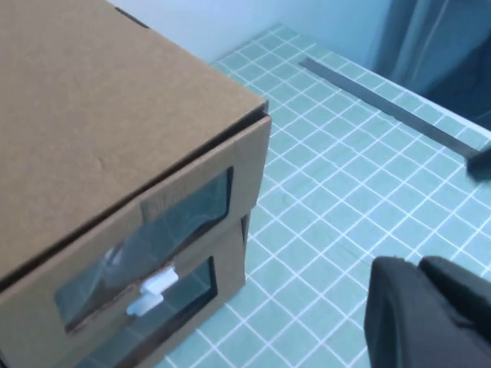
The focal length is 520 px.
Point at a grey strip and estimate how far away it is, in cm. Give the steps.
Position in the image: (385, 107)
Edges: (303, 60), (475, 156)
Apparent size = √((475 - 303)² + (156 - 60)²) = 197 px
Physical size ≈ 34.3 cm
Depth = focal length · physical size / apparent size = 520 · 34.3 / 197 = 90.5 cm
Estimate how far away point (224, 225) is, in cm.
50.3
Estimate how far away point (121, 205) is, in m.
0.35
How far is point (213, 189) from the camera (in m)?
0.45
